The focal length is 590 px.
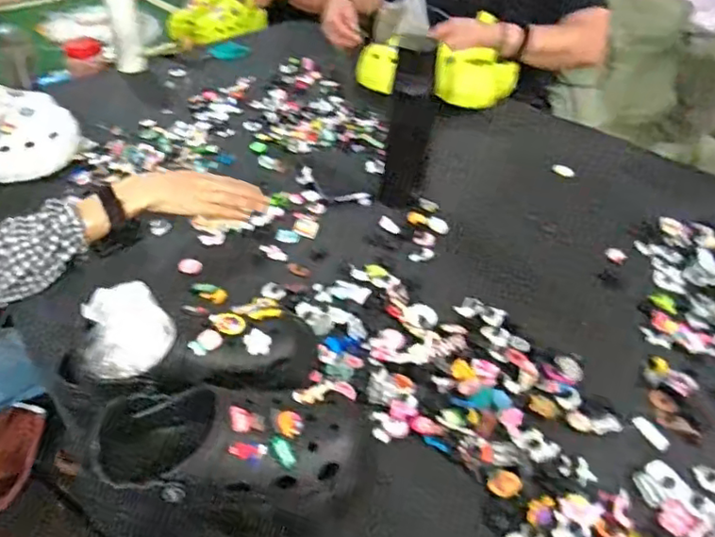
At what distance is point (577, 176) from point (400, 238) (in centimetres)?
36.6

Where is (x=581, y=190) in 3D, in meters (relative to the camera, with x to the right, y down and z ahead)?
(0.353, -0.126, 1.013)

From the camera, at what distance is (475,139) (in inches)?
42.87

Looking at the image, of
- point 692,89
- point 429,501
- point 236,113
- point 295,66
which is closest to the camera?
point 429,501

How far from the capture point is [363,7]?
147.9cm

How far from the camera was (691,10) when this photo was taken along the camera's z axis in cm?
224.2

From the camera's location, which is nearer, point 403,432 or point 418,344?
point 403,432

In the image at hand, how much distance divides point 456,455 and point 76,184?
0.704m

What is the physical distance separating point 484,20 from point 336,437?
91.7 cm

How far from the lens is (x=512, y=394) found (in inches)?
24.75

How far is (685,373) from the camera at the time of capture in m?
0.675

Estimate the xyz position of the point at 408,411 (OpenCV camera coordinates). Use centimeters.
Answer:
(4.8, 14.1, 59.8)

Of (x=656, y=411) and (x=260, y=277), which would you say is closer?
(x=656, y=411)

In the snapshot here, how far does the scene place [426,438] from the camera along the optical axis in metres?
0.584

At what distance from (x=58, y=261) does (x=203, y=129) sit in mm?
451

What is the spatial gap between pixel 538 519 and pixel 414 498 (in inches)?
4.02

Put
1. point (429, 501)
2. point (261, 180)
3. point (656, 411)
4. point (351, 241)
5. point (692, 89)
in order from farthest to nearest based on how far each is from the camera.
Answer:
point (692, 89), point (261, 180), point (351, 241), point (656, 411), point (429, 501)

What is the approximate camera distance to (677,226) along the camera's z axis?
87.3 centimetres

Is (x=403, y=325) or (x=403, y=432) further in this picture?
(x=403, y=325)

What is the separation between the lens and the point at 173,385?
1.740 ft

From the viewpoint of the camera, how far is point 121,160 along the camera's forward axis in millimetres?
935

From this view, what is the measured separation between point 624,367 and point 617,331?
0.177 feet

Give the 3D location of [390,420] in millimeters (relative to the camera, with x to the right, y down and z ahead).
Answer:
(29, 149, 591)
